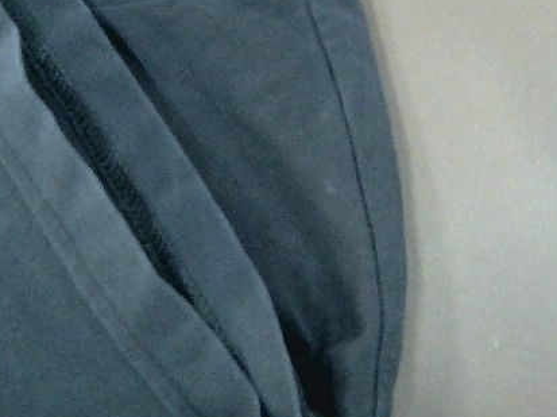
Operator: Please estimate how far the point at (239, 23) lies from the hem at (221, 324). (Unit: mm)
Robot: Around 91 millimetres
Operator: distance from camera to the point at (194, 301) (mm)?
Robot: Around 170 millimetres
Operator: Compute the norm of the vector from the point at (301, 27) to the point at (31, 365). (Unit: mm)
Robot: Around 126 millimetres
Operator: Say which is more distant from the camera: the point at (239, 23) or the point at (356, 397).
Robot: The point at (239, 23)
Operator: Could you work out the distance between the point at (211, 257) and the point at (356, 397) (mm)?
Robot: Around 54 millimetres
